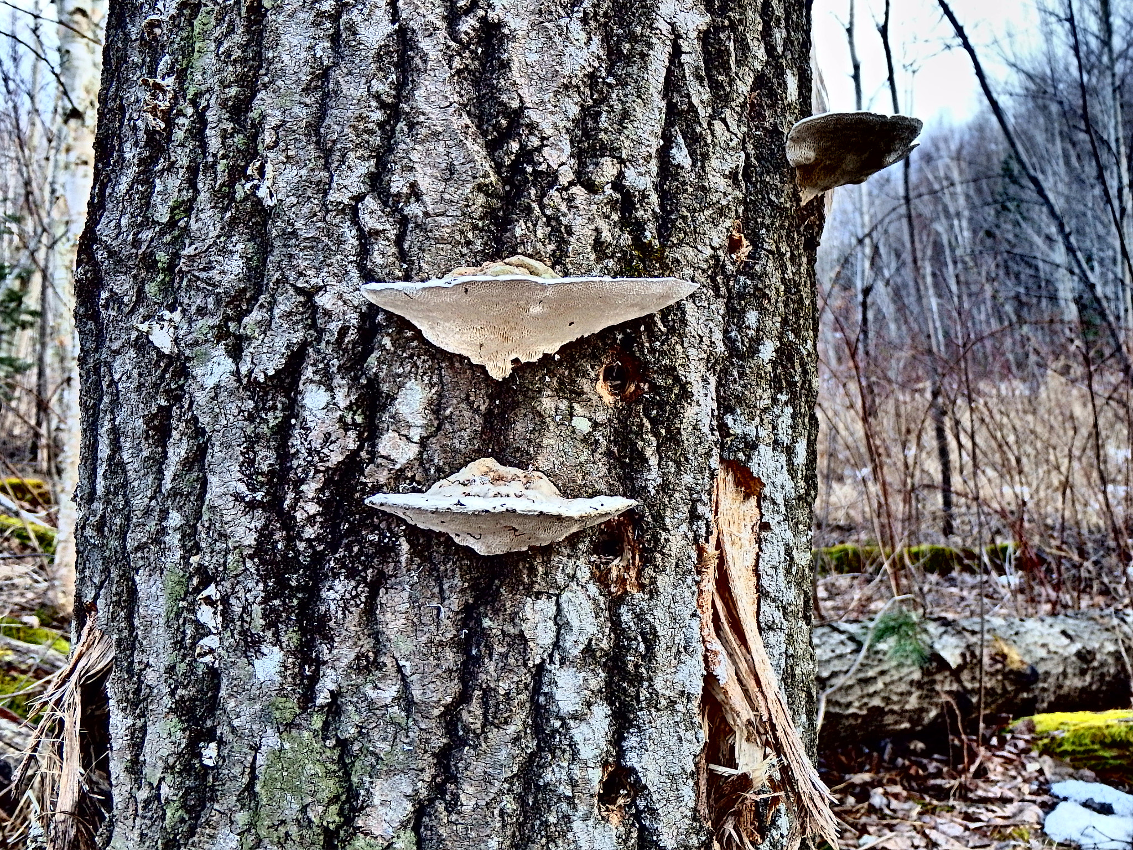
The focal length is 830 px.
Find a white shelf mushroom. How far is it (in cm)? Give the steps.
Pixel: (520, 309)
Endpoints: (373, 301), (695, 288)
Apparent span = √((695 - 373)² + (301 - 288)²) = 322 px
Actual span ≈ 15.5 cm
Distance = focal length × actual span / apparent span = 830 × 15.5 / 322 = 40.0 cm
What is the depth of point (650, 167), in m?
0.46
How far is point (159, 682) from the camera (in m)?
0.45
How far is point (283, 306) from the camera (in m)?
0.44
